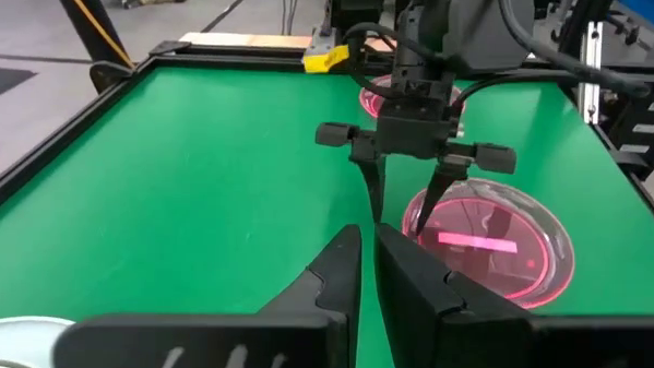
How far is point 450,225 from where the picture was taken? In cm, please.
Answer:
36.4 centimetres.
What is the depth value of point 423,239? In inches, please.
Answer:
13.9 inches.
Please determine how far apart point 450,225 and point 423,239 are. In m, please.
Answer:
0.036 metres.
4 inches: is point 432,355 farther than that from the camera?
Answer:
No.
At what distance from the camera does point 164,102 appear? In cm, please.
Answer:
56.6 centimetres.
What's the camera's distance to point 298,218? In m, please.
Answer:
0.377 metres.
